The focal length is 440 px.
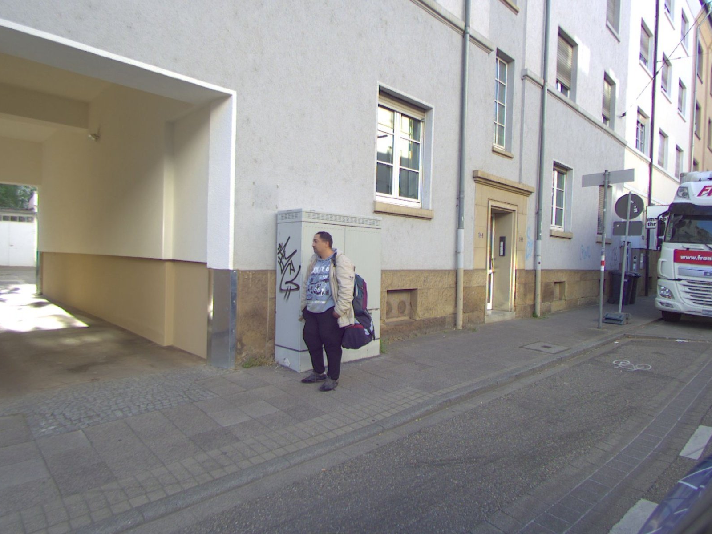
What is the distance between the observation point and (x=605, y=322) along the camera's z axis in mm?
10012

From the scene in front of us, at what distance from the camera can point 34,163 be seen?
39.2 feet

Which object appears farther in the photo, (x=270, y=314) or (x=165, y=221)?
(x=165, y=221)

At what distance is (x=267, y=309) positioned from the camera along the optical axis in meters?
5.39

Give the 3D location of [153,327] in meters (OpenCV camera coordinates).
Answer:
(-3.04, 0.88, 6.52)

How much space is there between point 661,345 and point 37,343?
32.5 ft

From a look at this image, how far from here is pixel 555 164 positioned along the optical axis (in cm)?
1149

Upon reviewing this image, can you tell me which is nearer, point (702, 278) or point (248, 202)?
point (248, 202)

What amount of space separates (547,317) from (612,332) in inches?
62.6

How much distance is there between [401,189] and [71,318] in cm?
647

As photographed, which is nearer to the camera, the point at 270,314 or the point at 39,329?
the point at 270,314

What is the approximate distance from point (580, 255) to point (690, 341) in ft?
15.9

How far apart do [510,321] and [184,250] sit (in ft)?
22.3

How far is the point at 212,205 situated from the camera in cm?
519

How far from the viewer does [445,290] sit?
8.13 m

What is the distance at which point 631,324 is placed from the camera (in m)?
9.94

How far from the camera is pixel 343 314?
4.45m

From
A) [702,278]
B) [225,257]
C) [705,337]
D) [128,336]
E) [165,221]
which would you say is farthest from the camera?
[702,278]

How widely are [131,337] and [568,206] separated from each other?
37.9ft

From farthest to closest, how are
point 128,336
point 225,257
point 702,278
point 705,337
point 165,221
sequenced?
point 702,278 > point 705,337 > point 128,336 > point 165,221 > point 225,257

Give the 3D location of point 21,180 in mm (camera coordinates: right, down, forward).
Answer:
(-9201, -2271, 11749)

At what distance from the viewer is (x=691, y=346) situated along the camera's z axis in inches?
318

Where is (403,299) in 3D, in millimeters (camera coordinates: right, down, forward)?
(806, 526, 7570)
